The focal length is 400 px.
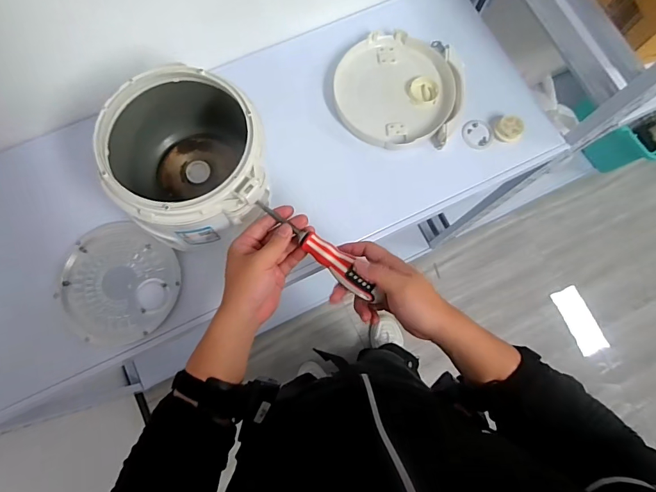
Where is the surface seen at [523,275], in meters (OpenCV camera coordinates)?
(0.787, 0.121, 1.668)

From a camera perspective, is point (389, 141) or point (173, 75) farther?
point (389, 141)

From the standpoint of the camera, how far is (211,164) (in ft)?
1.923

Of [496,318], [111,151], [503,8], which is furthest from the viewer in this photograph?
[496,318]

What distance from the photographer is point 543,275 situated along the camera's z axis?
5.512 ft

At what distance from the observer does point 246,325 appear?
1.481ft

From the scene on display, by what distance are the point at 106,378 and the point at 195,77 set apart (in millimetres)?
1173

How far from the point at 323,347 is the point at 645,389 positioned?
1311 millimetres

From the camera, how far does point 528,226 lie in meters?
1.681

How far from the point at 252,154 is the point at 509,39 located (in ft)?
4.491

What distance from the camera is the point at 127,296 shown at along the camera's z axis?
608 millimetres

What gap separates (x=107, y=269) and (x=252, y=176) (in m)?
0.314

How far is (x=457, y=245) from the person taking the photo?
5.455ft

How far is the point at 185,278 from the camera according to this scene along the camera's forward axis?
62.5cm

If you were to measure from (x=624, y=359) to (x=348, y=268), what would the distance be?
1.760m

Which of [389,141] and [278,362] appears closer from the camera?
[389,141]

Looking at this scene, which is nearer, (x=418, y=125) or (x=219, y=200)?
(x=219, y=200)

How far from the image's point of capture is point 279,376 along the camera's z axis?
62.35 inches

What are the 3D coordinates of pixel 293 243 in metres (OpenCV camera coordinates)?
(-0.043, -0.003, 0.496)

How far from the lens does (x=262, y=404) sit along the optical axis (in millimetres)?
448

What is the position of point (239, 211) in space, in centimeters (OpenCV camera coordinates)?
(-10.6, -4.1, 47.7)

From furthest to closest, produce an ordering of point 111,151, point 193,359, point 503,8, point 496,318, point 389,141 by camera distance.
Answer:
point 496,318, point 503,8, point 389,141, point 111,151, point 193,359

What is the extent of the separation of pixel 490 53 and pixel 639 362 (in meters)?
1.565
